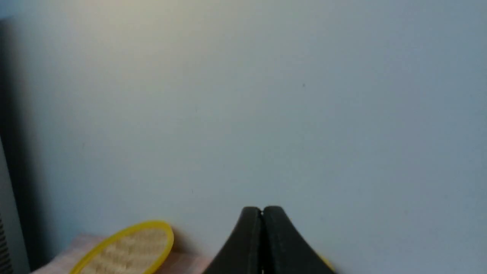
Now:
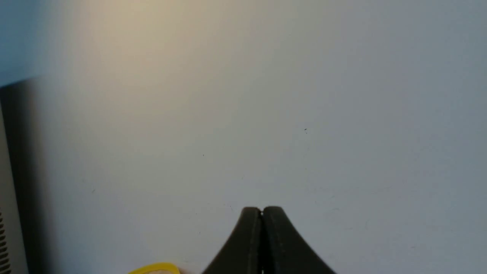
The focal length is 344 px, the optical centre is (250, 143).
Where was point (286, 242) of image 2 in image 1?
on the gripper
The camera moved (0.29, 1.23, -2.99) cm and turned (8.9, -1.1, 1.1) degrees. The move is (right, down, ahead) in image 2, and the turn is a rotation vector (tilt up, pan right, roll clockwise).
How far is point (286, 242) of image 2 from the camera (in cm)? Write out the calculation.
Match in image 1: it moves with the camera, so can't triangulate
Depth ≈ 8.8 cm
